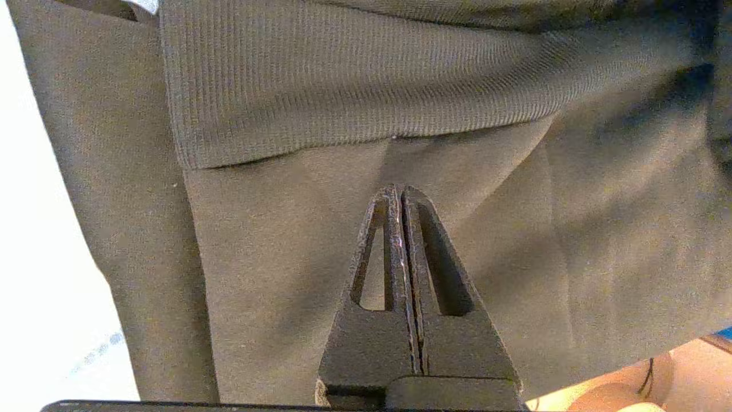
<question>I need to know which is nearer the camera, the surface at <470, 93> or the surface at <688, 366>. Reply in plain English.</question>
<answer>Between the surface at <470, 93> and the surface at <688, 366>, the one closer to the camera is the surface at <470, 93>.</answer>
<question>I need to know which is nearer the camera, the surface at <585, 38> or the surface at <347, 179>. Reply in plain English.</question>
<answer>Between the surface at <585, 38> and the surface at <347, 179>, the one closer to the camera is the surface at <347, 179>.</answer>
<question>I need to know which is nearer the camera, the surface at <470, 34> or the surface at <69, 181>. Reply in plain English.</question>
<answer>Between the surface at <470, 34> and the surface at <69, 181>, the one closer to the camera is the surface at <69, 181>.</answer>
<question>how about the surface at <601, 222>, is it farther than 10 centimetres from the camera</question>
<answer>Yes</answer>
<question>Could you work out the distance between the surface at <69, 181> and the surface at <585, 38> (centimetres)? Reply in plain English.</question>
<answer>As the crow flies, the surface at <69, 181> to the surface at <585, 38> is 23.0 centimetres.</answer>
